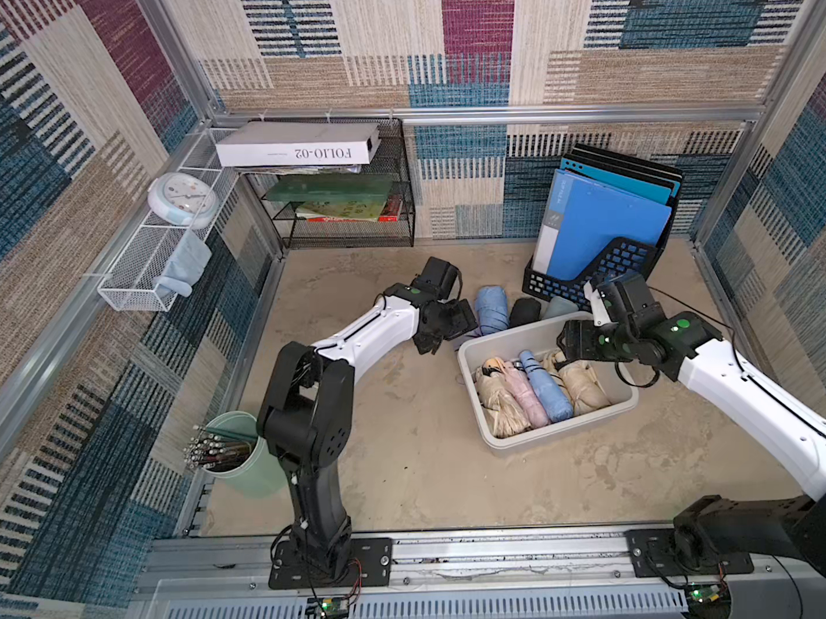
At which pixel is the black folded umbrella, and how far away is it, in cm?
(525, 310), 106.3 cm
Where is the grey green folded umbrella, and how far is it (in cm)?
(557, 306), 105.1 cm
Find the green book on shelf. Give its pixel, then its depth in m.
(286, 188), 0.994 m
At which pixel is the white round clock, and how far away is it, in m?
(189, 200), 0.770 m
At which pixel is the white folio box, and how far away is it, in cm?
(252, 142), 81.1 cm
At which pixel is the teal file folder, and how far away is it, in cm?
(659, 188), 89.7 cm
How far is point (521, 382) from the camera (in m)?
0.88
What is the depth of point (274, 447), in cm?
52.2
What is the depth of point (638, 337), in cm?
60.0
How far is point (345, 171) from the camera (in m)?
0.83
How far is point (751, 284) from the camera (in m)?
1.06
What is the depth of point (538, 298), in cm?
109.6
